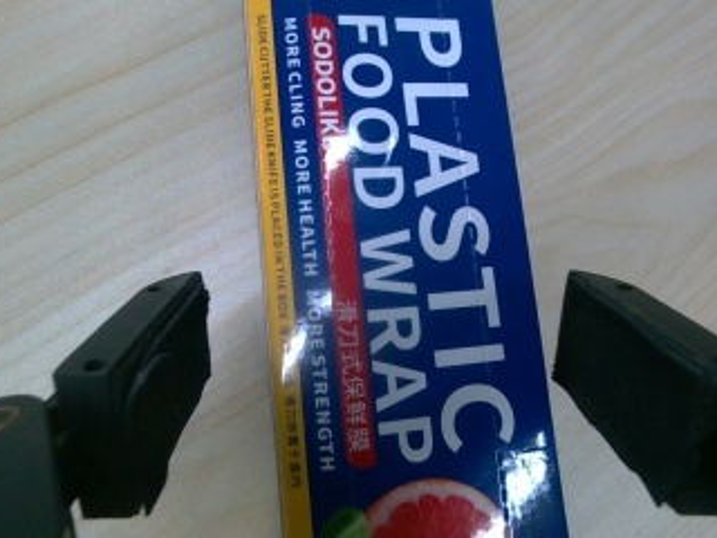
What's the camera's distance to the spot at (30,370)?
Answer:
12.5 cm
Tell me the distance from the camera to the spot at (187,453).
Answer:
13.0 cm
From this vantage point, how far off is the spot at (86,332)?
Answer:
12.9 cm
